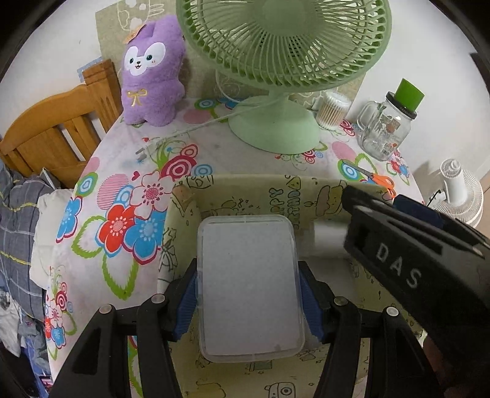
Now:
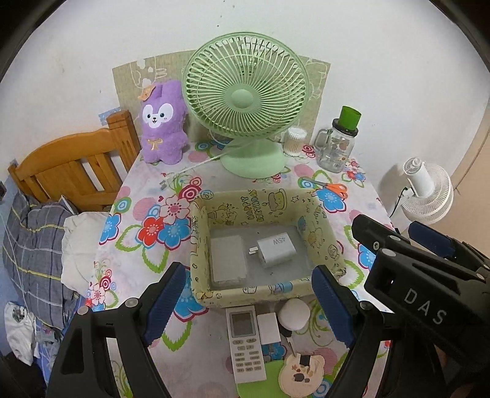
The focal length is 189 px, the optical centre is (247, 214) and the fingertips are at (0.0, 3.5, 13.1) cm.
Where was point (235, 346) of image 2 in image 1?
out of view
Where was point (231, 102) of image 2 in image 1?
[261, 16]
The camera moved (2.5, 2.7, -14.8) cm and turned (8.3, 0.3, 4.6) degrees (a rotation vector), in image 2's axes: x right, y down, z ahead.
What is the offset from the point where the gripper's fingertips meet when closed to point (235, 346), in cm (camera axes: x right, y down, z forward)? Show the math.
Same point in image 1: out of view, so can't triangulate
Estimated depth ≈ 21.7 cm
Right of the camera ≈ -1.7 cm
Down from the camera ≈ 18.6 cm
From the fingertips = (right, down, depth) - fingertips = (-1.7, 18.6, 21.7) - (0.0, 3.5, 13.1) = (-1.7, 15.1, 8.6) cm
Between the fingers? no
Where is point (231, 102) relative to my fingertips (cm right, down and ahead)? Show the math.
Same point in image 1: (261, 16)
Lens distortion: too large to triangulate
Estimated depth ≈ 26.1 cm
Right of the camera ≈ -2.6 cm
Down from the camera ≈ -17.7 cm
From the fingertips = (right, down, depth) - fingertips = (-2.6, -17.7, 26.1) - (0.0, 3.5, 13.1) = (-2.6, -21.2, 13.0) cm
Between the fingers? no
